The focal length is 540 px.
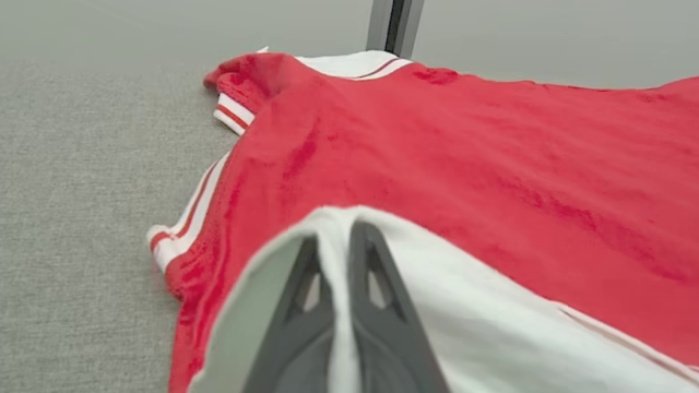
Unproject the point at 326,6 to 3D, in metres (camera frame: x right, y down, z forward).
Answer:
(-0.033, -0.265, 0.755)

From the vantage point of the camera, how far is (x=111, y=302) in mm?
194

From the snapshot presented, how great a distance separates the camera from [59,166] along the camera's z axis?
0.866ft

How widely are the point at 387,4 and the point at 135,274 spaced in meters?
0.660

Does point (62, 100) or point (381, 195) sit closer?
point (381, 195)

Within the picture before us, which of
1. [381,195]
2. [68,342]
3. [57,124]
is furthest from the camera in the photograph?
[57,124]

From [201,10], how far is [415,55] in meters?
0.322

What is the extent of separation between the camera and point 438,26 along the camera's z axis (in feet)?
2.687

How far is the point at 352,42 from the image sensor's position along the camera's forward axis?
784mm

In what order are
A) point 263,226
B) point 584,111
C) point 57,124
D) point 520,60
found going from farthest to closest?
point 520,60
point 584,111
point 57,124
point 263,226

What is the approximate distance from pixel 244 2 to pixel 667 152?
571mm

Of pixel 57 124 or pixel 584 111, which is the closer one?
pixel 57 124

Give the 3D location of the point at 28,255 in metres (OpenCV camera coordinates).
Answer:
(-0.128, 0.024, 0.209)

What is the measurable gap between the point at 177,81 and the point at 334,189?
18.9 centimetres

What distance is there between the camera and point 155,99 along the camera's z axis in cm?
34.4

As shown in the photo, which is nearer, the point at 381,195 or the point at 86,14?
the point at 381,195

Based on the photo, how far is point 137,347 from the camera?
18.0cm

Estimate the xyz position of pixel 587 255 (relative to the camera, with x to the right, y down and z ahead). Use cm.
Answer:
(11.6, 2.9, 25.3)

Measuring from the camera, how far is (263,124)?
28.3 centimetres

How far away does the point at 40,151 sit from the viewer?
27.5cm

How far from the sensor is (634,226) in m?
0.270

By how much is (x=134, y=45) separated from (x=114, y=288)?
615 millimetres

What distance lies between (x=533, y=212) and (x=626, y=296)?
64 mm
